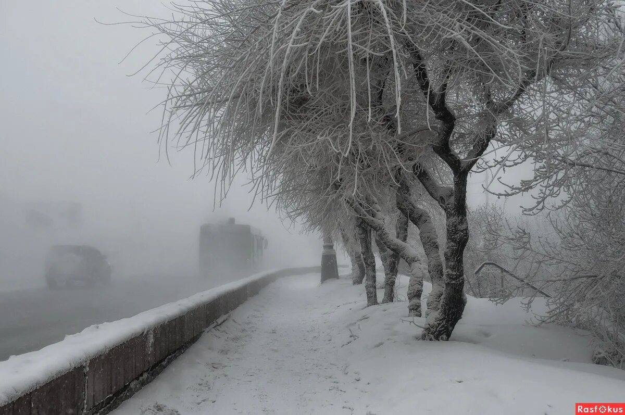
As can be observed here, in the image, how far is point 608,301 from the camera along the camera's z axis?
15.8ft

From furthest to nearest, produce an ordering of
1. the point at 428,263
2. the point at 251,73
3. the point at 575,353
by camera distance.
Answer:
the point at 428,263 > the point at 575,353 > the point at 251,73

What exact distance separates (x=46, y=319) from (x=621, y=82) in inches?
587

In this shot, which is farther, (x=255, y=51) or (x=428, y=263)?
(x=428, y=263)

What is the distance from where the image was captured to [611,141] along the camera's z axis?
5195mm

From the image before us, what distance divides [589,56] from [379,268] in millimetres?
19360

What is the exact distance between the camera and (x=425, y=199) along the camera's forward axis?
31.8ft

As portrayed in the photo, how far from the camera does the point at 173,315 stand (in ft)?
16.3

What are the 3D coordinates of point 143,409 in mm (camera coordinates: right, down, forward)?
(-1465, 1751, 3660)

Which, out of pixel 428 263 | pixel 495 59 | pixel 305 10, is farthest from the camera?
pixel 428 263

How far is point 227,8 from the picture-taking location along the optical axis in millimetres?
4301

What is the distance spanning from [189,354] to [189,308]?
0.58 metres

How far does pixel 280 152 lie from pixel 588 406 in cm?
410

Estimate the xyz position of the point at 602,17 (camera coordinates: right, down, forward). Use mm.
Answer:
(3462, -2260, 5035)

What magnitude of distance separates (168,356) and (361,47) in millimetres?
3930

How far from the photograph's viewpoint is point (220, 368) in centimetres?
539

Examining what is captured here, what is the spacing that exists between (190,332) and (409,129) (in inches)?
157

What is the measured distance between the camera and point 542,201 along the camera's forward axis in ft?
15.0

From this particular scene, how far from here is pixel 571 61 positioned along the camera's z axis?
4383 mm

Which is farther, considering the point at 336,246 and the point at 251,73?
the point at 336,246

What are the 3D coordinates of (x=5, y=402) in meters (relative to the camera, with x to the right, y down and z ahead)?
(-1.64, 1.05, 2.26)

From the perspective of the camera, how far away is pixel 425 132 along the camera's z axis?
5.80 meters

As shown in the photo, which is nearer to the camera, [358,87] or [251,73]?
[251,73]
